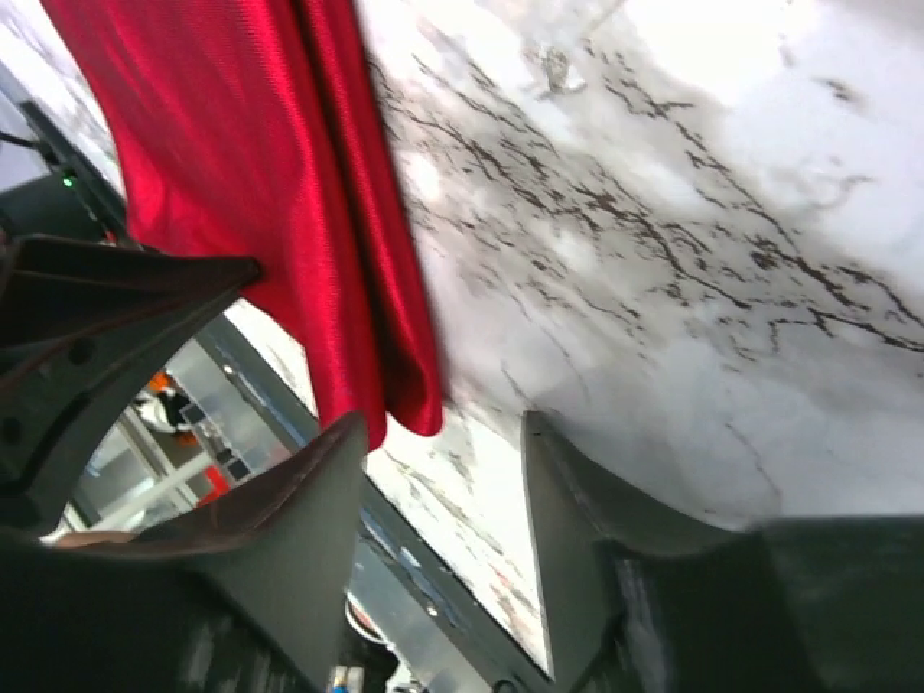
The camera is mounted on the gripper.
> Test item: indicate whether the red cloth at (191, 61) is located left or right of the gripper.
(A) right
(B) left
(B)
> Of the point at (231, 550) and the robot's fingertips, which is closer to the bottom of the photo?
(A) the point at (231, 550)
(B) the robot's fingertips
(A)
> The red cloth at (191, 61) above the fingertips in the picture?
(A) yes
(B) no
(A)
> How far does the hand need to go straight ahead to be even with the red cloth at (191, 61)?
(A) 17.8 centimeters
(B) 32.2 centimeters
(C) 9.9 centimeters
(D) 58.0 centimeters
(C)
